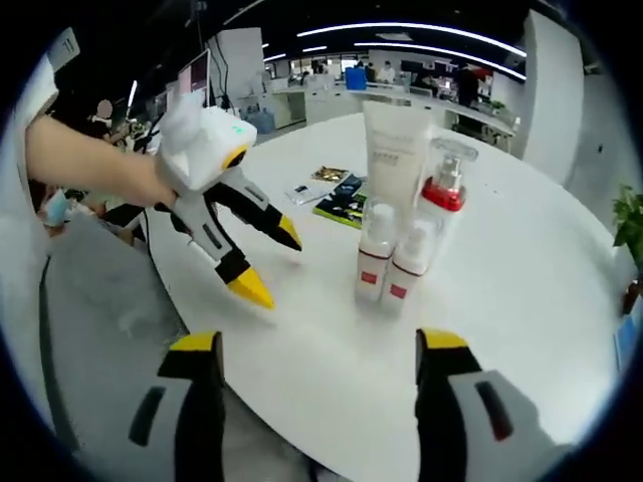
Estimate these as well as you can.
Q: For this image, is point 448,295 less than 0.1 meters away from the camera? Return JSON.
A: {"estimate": false}
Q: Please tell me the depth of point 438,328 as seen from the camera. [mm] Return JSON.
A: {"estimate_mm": 187}
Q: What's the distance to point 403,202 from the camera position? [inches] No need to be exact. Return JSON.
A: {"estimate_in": 7}
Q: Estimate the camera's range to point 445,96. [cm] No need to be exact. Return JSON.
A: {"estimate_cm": 283}
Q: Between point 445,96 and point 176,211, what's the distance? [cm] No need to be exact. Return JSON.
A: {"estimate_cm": 462}
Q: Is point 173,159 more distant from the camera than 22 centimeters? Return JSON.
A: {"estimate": false}
